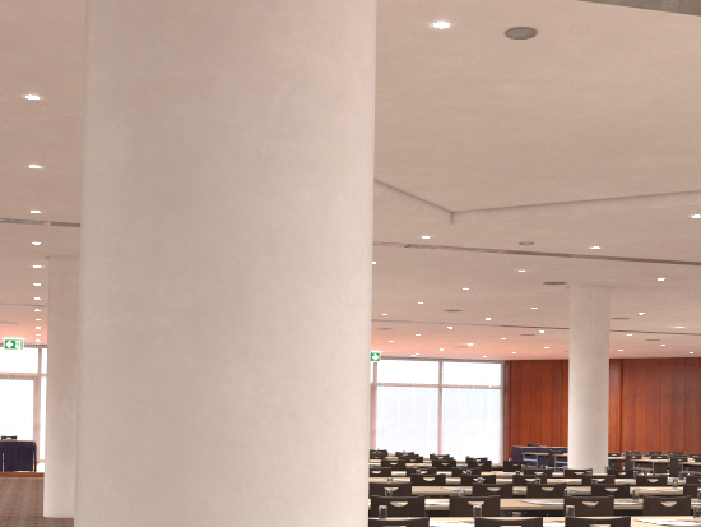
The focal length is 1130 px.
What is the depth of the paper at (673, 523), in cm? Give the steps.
Endpoints: (636, 522), (700, 523)
Actual span ≈ 45.8 cm
Apparent span = sqrt((700 - 636)^2 + (523 - 522)^2) = 64 px
Distance from the camera = focal length * actual span / apparent span = 1130 * 45.8 / 64 = 808.7 cm
